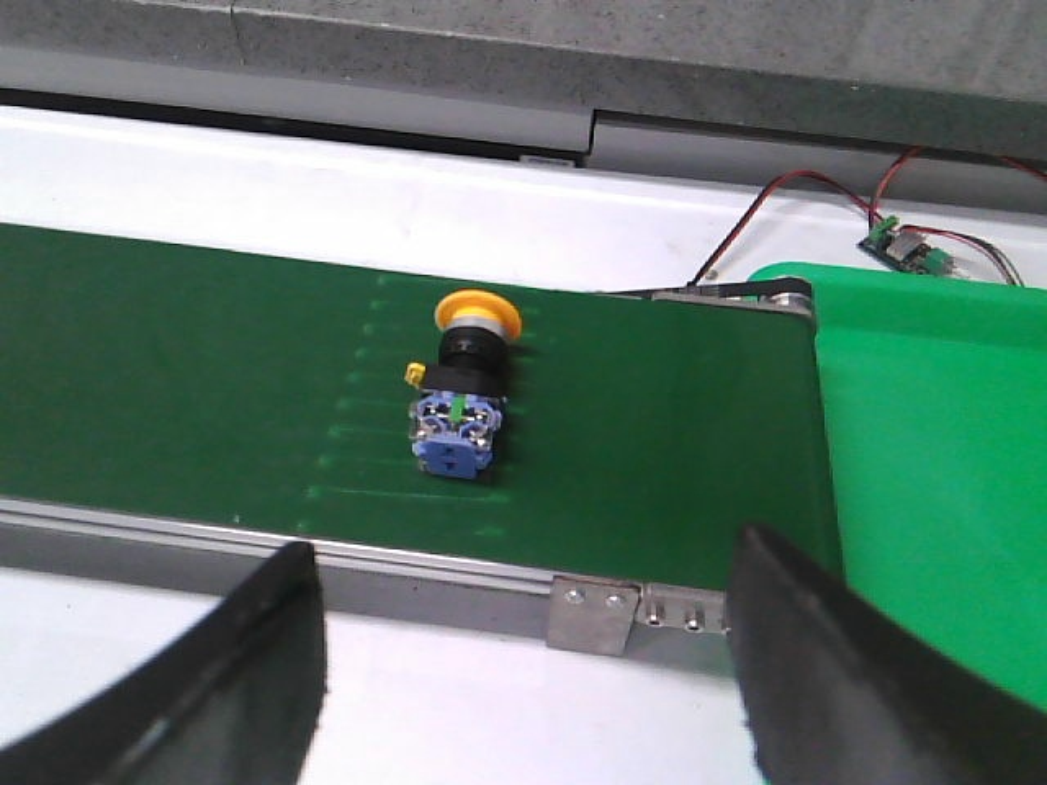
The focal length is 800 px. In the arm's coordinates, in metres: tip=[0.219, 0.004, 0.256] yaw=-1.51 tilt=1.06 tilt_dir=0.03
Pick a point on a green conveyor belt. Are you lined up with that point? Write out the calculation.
Green conveyor belt: pixel (223, 388)
Where the gripper would land if it went straight down: below the picture
Gap right in the picture ≈ -0.125 m
Gap up in the picture ≈ 0.172 m
Picture right, in the arm's axes = (cos(yaw), sin(yaw)) = (cos(-1.51), sin(-1.51)) = (0.061, -0.998)
Picture up, in the arm's axes = (-sin(yaw), cos(yaw)) = (0.998, 0.061)
Move = gap right × picture right + gap up × picture up = -0.125 × (0.061, -0.998) + 0.172 × (0.998, 0.061) = (0.164, 0.135) m
New position = tip + move = (0.219, 0.004) + (0.164, 0.135) = (0.383, 0.139) m
Length of the move = √(0.164² + 0.135²) = 0.212 m
Lined up (within 0.02 m)? 0.212 ≥ 0.02, so no
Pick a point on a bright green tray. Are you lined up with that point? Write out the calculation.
Bright green tray: pixel (933, 363)
Where the gripper would land if it went straight down: below the picture
Gap right in the picture ≈ 0.240 m
Gap up in the picture ≈ 0.251 m
Picture right, in the arm's axes = (cos(yaw), sin(yaw)) = (cos(-1.51), sin(-1.51)) = (0.061, -0.998)
Picture up, in the arm's axes = (-sin(yaw), cos(yaw)) = (0.998, 0.061)
Move = gap right × picture right + gap up × picture up = 0.240 × (0.061, -0.998) + 0.251 × (0.998, 0.061) = (0.265, -0.224) m
New position = tip + move = (0.219, 0.004) + (0.265, -0.224) = (0.484, -0.220) m
Length of the move = √(0.265² + (-0.224)²) = 0.347 m
Lined up (within 0.02 m)? 0.347 ≥ 0.02, so no
